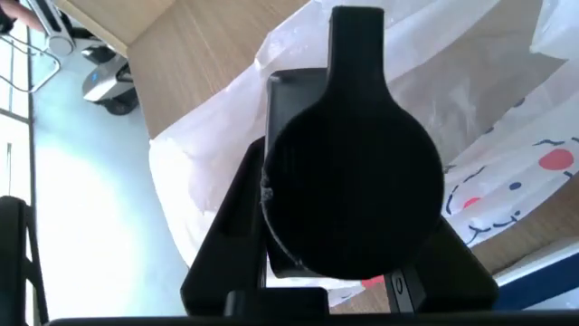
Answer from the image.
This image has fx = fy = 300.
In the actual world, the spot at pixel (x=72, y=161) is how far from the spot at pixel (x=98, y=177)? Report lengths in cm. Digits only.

31.8

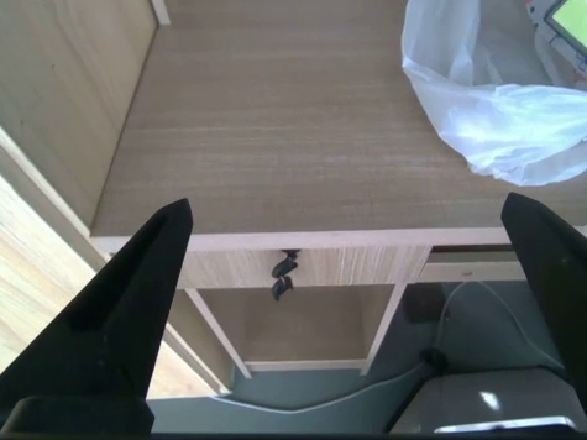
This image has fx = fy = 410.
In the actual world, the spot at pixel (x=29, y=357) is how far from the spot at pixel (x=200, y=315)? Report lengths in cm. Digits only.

62.5

